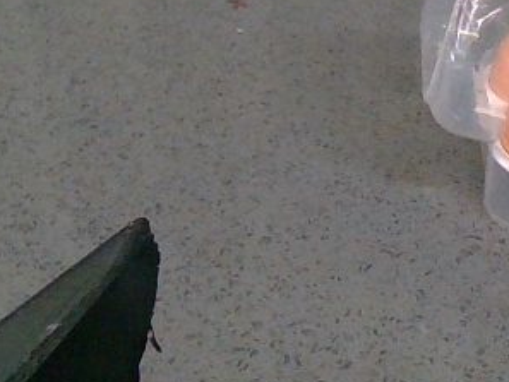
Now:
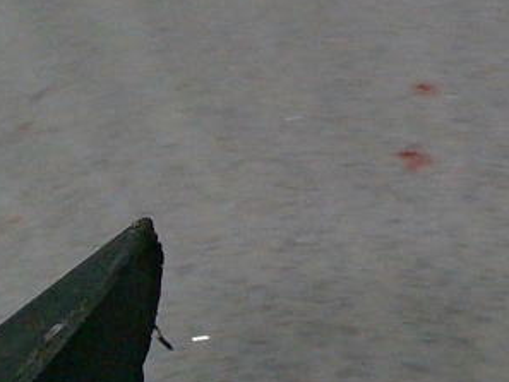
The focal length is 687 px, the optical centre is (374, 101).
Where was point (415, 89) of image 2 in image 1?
out of view
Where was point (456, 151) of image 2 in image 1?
[263, 7]
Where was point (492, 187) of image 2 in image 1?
[281, 24]
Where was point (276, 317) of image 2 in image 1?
[128, 60]
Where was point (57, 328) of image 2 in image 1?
on the gripper
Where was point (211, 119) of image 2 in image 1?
out of view
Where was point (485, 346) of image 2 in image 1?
[257, 79]
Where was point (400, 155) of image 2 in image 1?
[226, 4]
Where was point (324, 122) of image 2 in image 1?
out of view
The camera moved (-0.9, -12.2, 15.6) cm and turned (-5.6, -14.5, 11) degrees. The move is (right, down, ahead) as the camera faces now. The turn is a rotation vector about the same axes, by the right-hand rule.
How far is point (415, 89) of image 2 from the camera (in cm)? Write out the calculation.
Same point in image 1: out of view, so can't triangulate
Depth by eye ≈ 33.2 cm
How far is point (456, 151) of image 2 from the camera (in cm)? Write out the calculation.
Same point in image 1: (263, 7)
Lens distortion: small
Without the rotation = (263, 7) rotated by (5.6, 14.5, -11) degrees = (414, -54)
Shift in y = -54 - 151 = -205 px
Pixels from centre = -54 - 101 = -155 px
Depth = (focal length × move down - pixels from centre × move ahead) / shift = (687 × (-12.2) - (-155) × 15.6) / (-205) = (-8381.4 - (-2418)) / (-205) = -5963.4 / (-205) = 29.1 cm
